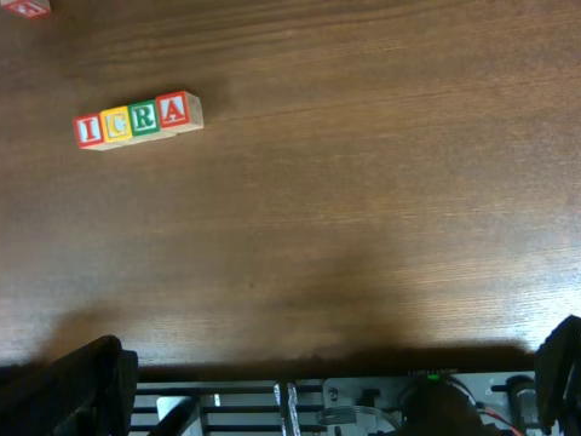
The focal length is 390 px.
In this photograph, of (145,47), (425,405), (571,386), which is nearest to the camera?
(571,386)

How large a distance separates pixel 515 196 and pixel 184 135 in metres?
0.319

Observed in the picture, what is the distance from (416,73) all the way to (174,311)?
337mm

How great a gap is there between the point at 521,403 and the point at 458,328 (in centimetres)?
7.7

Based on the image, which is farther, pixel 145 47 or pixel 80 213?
pixel 80 213

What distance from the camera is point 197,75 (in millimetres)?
394

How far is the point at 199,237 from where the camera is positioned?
16.11 inches

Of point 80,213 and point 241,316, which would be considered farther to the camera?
point 80,213

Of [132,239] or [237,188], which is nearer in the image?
[237,188]

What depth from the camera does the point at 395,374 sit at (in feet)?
1.137

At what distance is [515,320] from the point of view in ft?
1.122

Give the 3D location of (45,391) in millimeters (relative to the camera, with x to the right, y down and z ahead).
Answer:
(-41, 29, 68)

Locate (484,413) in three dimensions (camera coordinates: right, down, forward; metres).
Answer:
(0.118, 0.119, 0.230)

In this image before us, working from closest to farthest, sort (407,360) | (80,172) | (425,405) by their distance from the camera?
(425,405)
(407,360)
(80,172)

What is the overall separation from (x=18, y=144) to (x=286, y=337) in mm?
361

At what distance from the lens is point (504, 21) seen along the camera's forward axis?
32.3 cm

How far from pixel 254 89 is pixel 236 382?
289 millimetres

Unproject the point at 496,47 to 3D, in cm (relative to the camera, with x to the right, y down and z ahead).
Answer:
(17.9, -14.8, 32.6)

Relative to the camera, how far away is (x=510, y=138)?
33.0cm

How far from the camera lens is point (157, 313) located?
16.85 inches

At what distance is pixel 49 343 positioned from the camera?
1.524 feet

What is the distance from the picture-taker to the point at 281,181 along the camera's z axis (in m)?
0.383

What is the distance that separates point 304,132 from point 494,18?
192 mm
